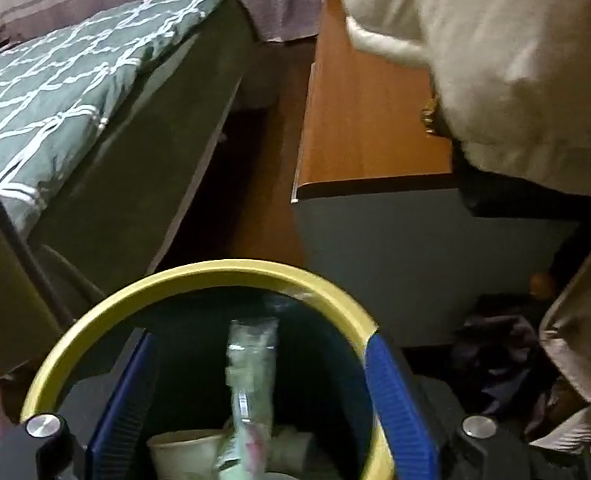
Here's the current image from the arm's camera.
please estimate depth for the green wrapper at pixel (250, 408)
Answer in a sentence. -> As far as I can tell, the green wrapper at pixel (250, 408) is 25.5 centimetres from the camera.
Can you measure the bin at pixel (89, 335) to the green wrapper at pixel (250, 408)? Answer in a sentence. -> The real-world distance between the bin at pixel (89, 335) and the green wrapper at pixel (250, 408) is approximately 12.9 centimetres.
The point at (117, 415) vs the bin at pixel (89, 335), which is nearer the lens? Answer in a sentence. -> Out of the point at (117, 415) and the bin at pixel (89, 335), closest to the camera is the point at (117, 415).
